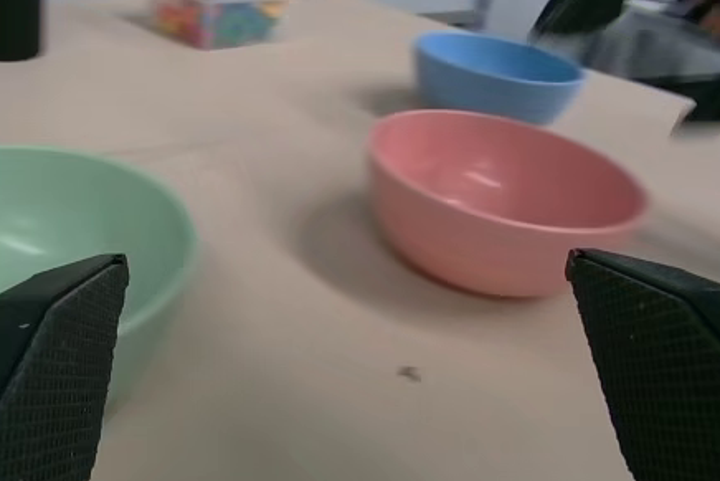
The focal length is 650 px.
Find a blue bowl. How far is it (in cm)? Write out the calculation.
Position in the image: (474, 73)
Edges: (415, 63), (576, 90)
Size in the image = sqrt((576 - 415)^2 + (90 - 63)^2) = 163 px
Actual size ≈ 11.4 cm
Distance from the camera = focal length * actual size / size in the image = 650 * 11.4 / 163 = 45.5 cm
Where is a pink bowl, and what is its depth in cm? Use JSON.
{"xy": [484, 199], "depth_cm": 37.1}
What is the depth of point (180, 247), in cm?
23.1
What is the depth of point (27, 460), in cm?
6.6
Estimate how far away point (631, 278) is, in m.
0.086
